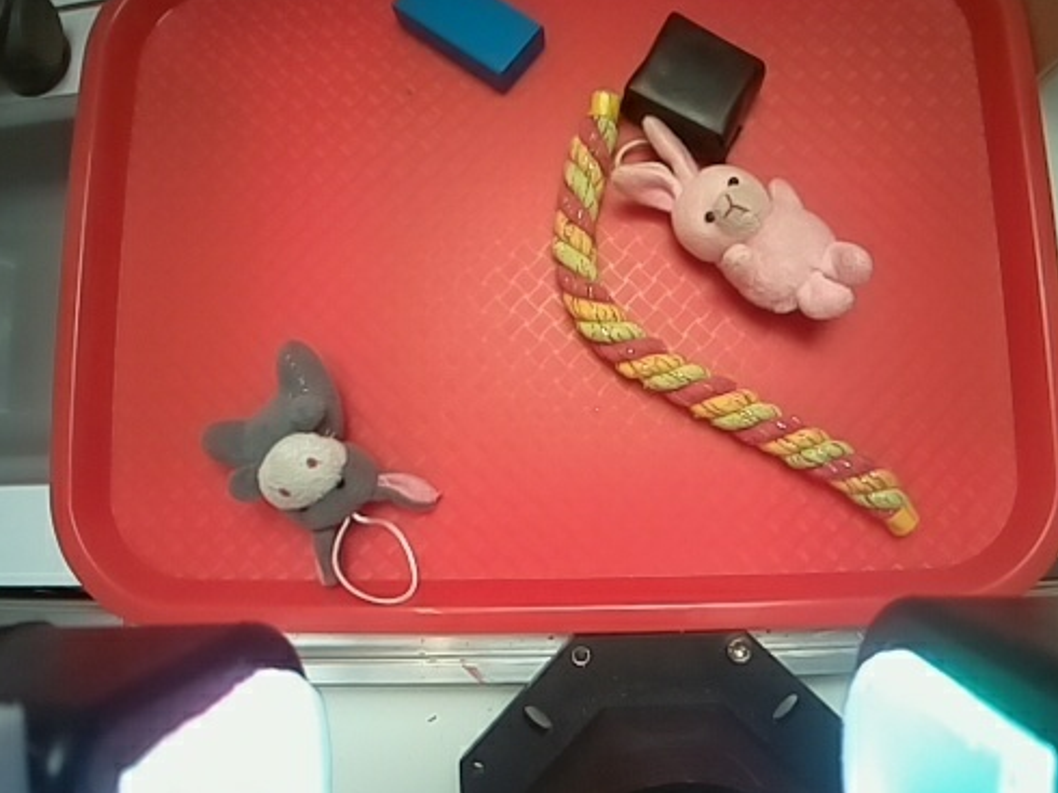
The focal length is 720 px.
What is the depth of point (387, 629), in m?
0.27
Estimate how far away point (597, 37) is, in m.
0.31
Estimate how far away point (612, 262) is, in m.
0.30
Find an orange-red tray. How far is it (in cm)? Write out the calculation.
Pixel: (815, 552)
Edge pixels: (65, 283), (1054, 260)
Apparent span = sqrt((1054 - 65)^2 + (283 - 260)^2) = 989 px
Actual span: about 42.1 cm
Distance from the camera = focal length * actual span / apparent span = 720 * 42.1 / 989 = 30.6 cm
